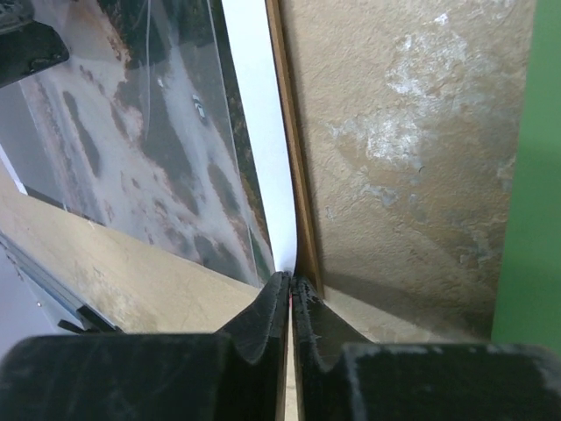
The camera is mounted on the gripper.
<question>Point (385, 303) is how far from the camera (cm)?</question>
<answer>Point (385, 303) sits about 13.3 cm away.</answer>
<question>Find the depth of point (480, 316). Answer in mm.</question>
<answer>Roughly 111 mm.</answer>
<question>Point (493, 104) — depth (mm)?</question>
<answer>Close to 82 mm.</answer>
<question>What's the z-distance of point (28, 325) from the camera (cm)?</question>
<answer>I'd say 60.9 cm.</answer>
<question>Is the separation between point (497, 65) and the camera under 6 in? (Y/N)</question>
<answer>Y.</answer>
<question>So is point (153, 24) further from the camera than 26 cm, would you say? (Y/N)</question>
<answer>N.</answer>
